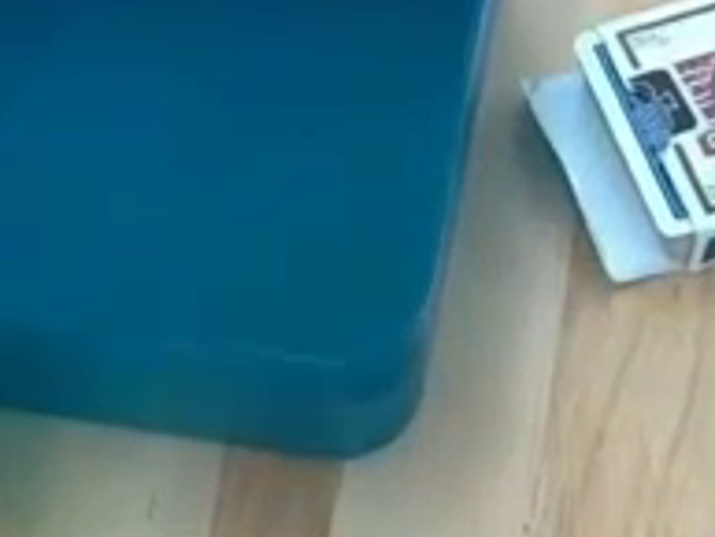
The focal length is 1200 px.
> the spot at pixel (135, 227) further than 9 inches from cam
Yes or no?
Yes
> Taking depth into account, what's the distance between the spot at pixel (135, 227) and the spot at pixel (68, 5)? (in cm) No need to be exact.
Approx. 8 centimetres
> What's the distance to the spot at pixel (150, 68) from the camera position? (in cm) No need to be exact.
Approx. 35 centimetres
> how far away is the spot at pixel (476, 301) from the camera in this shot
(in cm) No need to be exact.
Approx. 30 centimetres
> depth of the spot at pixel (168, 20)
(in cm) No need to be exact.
Approx. 35 centimetres
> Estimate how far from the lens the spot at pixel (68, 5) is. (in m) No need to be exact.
Approx. 0.36 metres
